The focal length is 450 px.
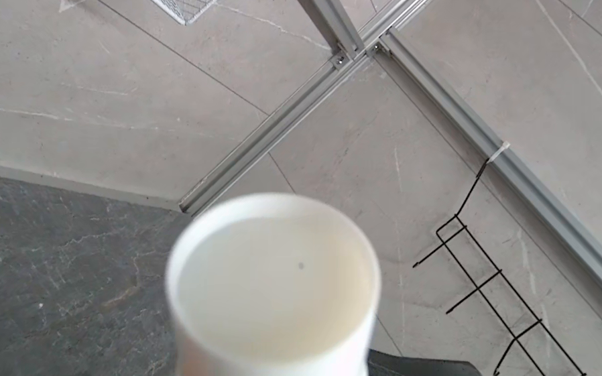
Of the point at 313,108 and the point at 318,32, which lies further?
the point at 313,108

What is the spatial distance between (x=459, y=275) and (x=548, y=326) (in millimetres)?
125

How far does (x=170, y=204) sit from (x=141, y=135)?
19.6 centimetres

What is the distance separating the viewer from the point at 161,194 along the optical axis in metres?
0.805

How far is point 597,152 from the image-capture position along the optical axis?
661 millimetres

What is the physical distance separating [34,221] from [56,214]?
3.6 cm

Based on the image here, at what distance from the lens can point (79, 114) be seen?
1.802ft

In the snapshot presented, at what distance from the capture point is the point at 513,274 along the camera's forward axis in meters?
0.676

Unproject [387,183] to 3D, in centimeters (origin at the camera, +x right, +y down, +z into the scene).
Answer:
(14.2, -1.0, 76.5)

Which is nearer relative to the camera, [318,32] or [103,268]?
[103,268]

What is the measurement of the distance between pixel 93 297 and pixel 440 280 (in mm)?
496

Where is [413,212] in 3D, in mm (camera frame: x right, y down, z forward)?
(178, 34, 744)

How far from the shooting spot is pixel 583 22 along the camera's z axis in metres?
0.691

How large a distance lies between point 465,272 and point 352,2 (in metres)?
0.428

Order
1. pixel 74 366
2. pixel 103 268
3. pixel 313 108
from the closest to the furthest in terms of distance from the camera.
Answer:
pixel 74 366 → pixel 103 268 → pixel 313 108

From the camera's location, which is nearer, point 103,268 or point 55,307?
point 55,307

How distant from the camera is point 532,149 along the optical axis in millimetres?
693

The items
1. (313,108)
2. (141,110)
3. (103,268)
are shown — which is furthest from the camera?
(313,108)

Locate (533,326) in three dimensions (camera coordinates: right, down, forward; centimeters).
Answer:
(32.0, 17.7, 65.9)

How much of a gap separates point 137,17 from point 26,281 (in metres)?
0.292

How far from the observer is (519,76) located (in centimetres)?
71.5

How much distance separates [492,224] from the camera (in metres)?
0.696

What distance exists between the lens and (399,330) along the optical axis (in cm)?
72.6
